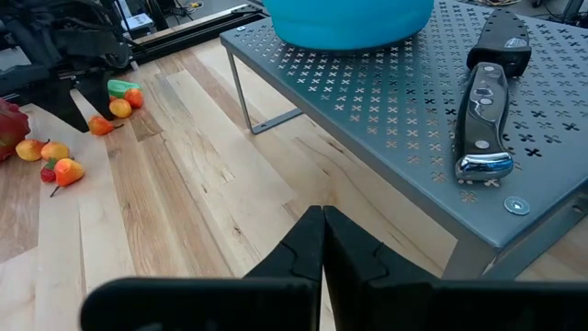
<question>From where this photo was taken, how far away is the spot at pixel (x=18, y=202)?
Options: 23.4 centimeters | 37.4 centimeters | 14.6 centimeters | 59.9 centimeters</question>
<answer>37.4 centimeters</answer>
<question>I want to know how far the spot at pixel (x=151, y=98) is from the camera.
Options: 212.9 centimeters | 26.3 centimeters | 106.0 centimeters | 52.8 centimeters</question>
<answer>52.8 centimeters</answer>
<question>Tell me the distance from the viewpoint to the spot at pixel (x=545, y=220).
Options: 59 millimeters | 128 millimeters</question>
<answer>128 millimeters</answer>
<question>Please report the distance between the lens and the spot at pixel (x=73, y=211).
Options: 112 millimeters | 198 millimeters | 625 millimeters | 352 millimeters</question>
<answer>352 millimeters</answer>
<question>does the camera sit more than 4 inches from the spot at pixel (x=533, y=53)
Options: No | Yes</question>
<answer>Yes</answer>
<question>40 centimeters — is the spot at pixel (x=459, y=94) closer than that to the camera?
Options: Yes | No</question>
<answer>Yes</answer>
